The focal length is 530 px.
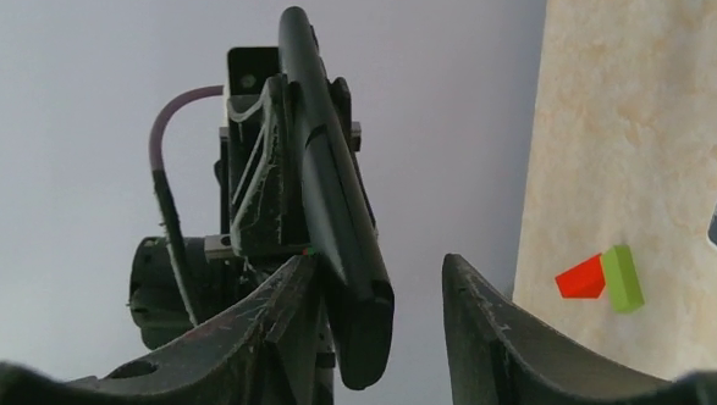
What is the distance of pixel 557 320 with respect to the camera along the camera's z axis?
0.545 metres

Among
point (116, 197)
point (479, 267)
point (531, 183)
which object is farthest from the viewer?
point (479, 267)

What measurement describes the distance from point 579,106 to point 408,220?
274 mm

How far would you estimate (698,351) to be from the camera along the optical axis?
0.337 metres

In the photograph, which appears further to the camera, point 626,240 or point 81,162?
point 81,162

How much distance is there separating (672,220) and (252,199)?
12.29 inches

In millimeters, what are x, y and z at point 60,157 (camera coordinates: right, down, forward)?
(-361, -54, 662)

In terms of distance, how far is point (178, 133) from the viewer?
664 mm

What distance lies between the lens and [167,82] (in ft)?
2.137

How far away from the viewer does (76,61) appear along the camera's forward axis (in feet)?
2.098

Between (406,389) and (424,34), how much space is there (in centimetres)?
49.0

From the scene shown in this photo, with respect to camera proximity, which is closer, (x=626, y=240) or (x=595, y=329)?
(x=626, y=240)

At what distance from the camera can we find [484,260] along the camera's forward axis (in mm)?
725

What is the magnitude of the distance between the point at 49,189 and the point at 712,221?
0.696m

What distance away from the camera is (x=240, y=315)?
9.9 centimetres

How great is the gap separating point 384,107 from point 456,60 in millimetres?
111

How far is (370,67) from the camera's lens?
26.09 inches

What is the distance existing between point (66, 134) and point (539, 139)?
0.567 m

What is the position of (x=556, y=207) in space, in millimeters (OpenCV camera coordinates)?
(215, 6, 559)

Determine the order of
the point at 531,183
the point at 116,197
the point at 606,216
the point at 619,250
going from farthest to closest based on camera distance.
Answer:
the point at 116,197 > the point at 531,183 > the point at 606,216 > the point at 619,250

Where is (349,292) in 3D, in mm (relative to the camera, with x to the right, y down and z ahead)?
(-2, 20, 119)

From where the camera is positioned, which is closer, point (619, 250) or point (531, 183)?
point (619, 250)

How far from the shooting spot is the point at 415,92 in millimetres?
672
